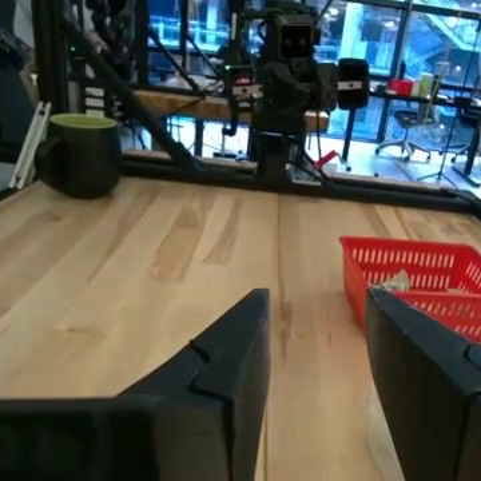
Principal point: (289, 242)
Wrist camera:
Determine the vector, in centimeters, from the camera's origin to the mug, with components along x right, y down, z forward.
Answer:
(-27.0, -11.2, 57.1)
